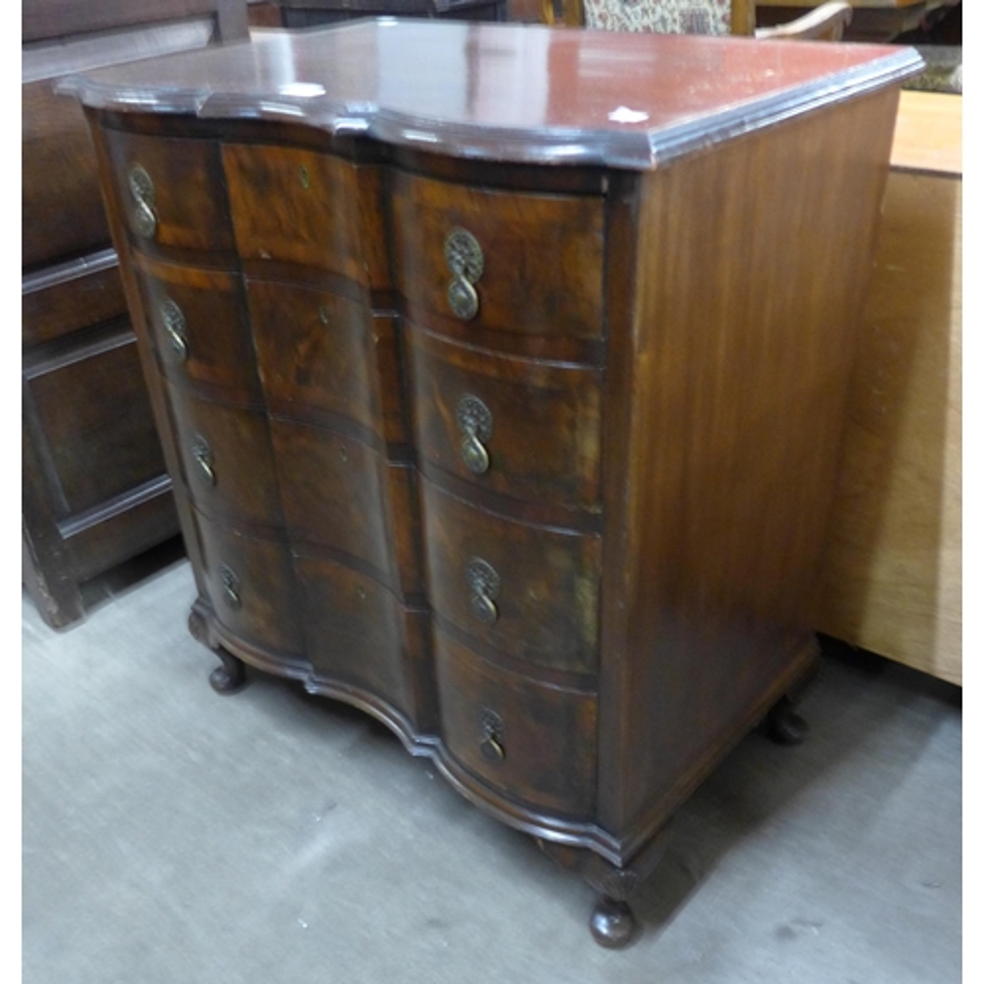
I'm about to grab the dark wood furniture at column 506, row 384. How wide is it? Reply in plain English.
About 0.68 metres, judging by the image.

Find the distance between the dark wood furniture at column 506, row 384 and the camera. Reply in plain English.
Roughly 1.31 metres.

